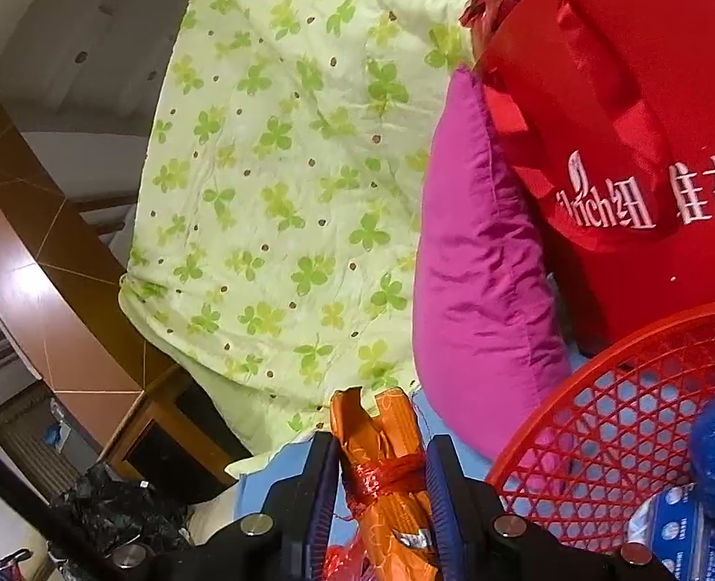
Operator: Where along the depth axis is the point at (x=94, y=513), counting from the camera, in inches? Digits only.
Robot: 37.1
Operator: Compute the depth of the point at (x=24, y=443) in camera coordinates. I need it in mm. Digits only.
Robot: 3330
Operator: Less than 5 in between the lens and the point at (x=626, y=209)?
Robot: no
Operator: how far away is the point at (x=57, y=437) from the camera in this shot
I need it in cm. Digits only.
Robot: 366.5
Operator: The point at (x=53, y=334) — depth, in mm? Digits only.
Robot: 1140
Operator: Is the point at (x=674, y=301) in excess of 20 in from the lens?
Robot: no
